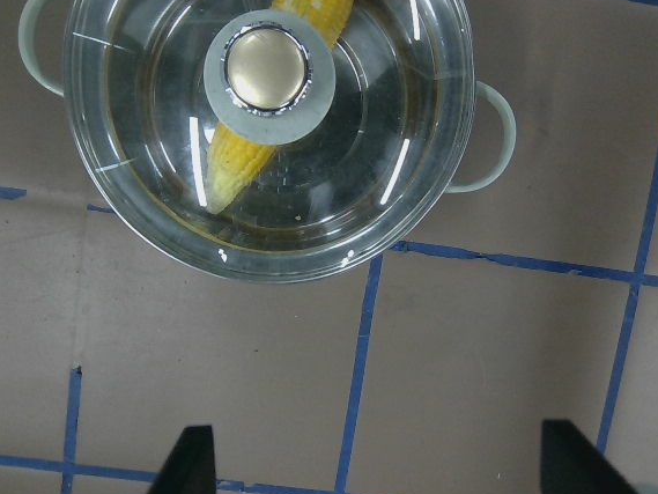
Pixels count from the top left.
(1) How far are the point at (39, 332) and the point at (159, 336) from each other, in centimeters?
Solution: Around 10.2 cm
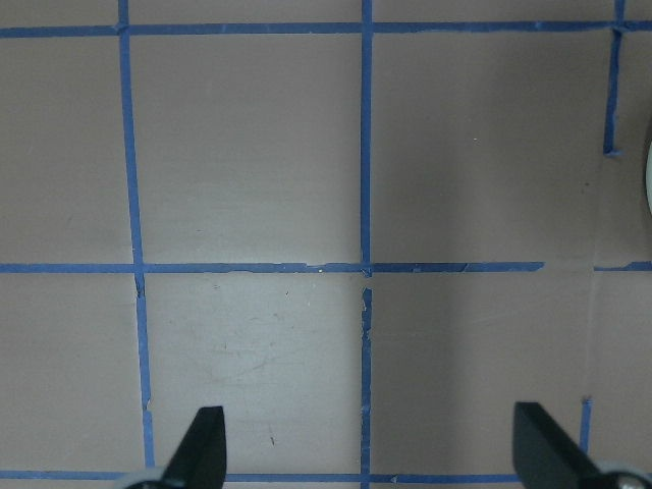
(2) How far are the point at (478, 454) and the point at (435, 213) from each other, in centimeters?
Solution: Around 27.3 cm
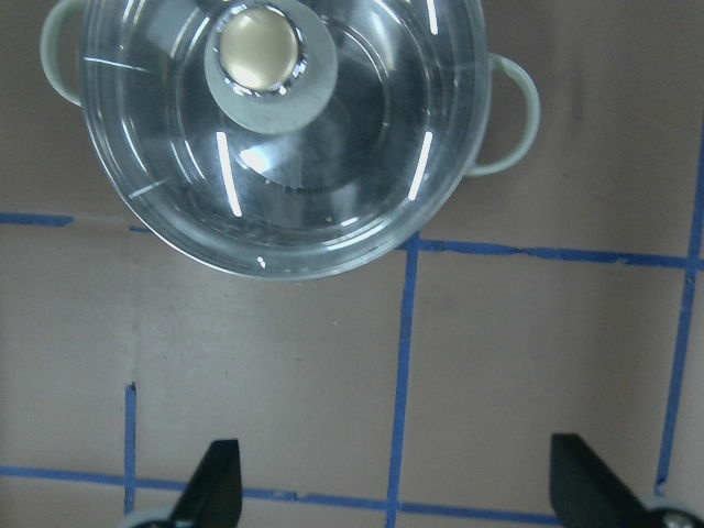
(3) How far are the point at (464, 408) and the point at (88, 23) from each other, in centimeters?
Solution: Around 40.3 cm
